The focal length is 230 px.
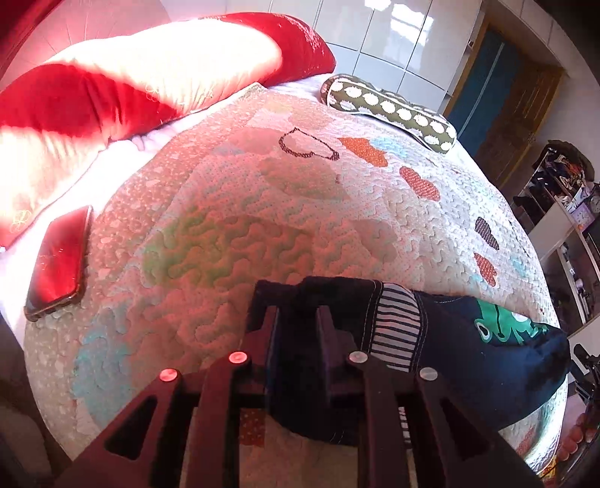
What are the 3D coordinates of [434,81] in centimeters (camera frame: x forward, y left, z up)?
(133.4, -119.8, 150.4)

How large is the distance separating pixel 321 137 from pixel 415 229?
0.246 metres

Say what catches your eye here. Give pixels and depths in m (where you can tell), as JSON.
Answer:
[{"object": "patchwork quilt", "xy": [300, 210], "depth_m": 0.246}, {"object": "red-cased phone", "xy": [60, 259]}, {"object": "green spotted bolster", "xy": [390, 113], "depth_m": 0.507}]

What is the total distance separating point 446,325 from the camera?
0.532ft

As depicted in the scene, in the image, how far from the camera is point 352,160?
1.158 ft

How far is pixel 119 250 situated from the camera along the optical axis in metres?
0.166

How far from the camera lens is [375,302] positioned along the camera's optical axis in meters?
0.155

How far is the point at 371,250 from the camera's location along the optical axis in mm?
234

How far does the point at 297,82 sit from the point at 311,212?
779mm

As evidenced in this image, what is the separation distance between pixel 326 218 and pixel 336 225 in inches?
0.53

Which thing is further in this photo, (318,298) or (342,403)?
(318,298)

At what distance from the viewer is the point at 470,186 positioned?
44.6 centimetres

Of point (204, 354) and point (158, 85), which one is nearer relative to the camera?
point (204, 354)

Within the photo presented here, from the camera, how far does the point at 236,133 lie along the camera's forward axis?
33.7 cm

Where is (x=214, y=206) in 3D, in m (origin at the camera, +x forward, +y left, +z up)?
(0.223, 0.085, 0.048)

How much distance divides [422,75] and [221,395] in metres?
2.305

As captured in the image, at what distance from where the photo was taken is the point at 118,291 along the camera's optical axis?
5.59 inches

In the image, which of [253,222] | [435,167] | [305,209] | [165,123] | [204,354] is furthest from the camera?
[435,167]
